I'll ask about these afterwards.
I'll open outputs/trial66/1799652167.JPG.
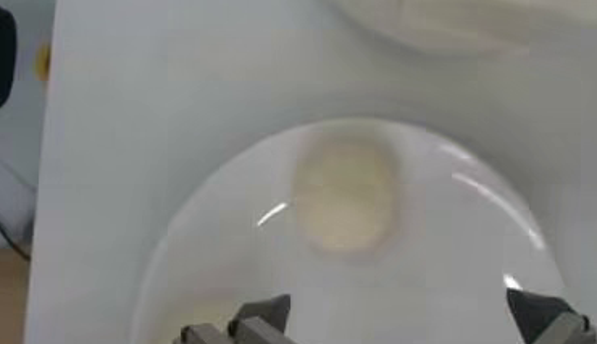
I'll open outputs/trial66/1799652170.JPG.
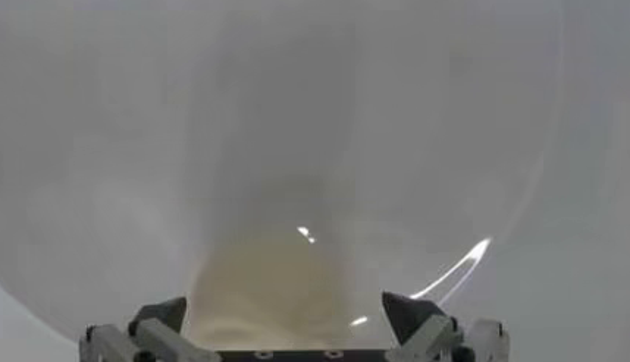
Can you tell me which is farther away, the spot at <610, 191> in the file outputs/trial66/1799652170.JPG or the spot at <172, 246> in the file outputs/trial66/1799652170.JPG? The spot at <610, 191> in the file outputs/trial66/1799652170.JPG
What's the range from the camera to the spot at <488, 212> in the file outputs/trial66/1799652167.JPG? 39.0 centimetres
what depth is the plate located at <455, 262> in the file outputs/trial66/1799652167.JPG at 39.4 centimetres
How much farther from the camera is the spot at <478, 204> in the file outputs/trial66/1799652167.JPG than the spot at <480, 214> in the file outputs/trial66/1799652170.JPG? 11.7 centimetres
